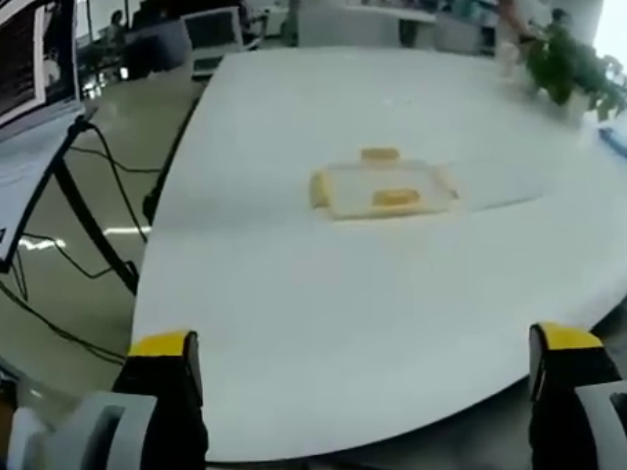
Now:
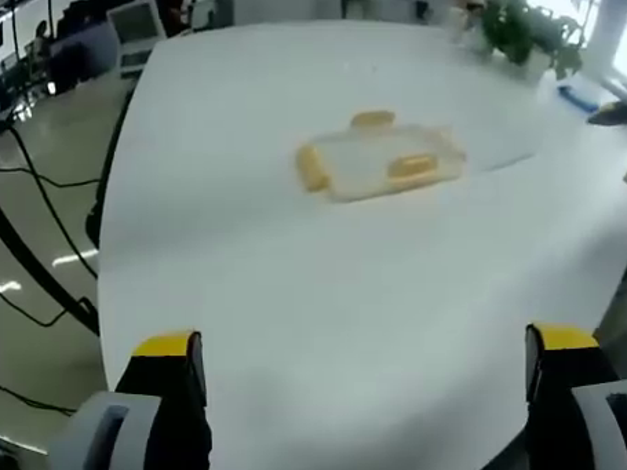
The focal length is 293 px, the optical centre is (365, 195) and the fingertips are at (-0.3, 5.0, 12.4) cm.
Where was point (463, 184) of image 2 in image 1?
[450, 217]
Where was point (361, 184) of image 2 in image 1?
[353, 207]
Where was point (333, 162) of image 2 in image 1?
[336, 187]
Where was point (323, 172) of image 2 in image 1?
[325, 194]
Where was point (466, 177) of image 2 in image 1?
[454, 212]
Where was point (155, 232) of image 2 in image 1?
[193, 223]
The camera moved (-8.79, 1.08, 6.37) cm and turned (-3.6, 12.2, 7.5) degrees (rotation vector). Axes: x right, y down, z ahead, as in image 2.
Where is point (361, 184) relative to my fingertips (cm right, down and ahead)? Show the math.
In image 1: (353, 207)
Lens distortion: small
Without the rotation = (353, 207) rotated by (3.6, -12.2, -7.5) degrees = (290, 194)
Disparity in x = 290 - 361 = -71 px
Pixels from centre = 290 - 365 = -75 px
Depth = (focal length · move right - pixels from centre · move ahead) / disparity = (293 · (-8.79) - (-75) · 6.37) / (-71) = (-2575.47 - (-477.75)) / (-71) = -2097.72 / (-71) = 29.5 cm
Right of the camera = (x - centre x) · depth / focal length = (361 - 365) · 29.5 / 293 = -0.4 cm
Down from the camera = (y - centre y) · depth / focal length = (184 - 195) · 29.5 / 293 = -1.1 cm
From the fingertips = (right, down, depth) - fingertips = (-0.4, -1.1, 29.5) - (-0.3, 5.0, 12.4) = (-0.1, -6.1, 17.1) cm
Is that point where the fingertips would close? no
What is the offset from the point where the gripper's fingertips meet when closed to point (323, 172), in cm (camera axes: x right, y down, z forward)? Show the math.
In image 1: (325, 194)
Lens distortion: small
Without the rotation = (325, 194) rotated by (3.6, -12.2, -7.5) degrees = (258, 185)
Disparity in x = 258 - 323 = -65 px
Pixels from centre = 258 - 365 = -107 px
Depth = (focal length · move right - pixels from centre · move ahead) / disparity = (293 · (-8.79) - (-107) · 6.37) / (-65) = (-2575.47 - (-681.59)) / (-65) = -1893.88 / (-65) = 29.1 cm
Right of the camera = (x - centre x) · depth / focal length = (323 - 365) · 29.1 / 293 = -4.2 cm
Down from the camera = (y - centre y) · depth / focal length = (172 - 195) · 29.1 / 293 = -2.3 cm
From the fingertips = (right, down, depth) - fingertips = (-4.2, -2.3, 29.1) - (-0.3, 5.0, 12.4) = (-3.9, -7.3, 16.7) cm
Is that point where the fingertips would close? no
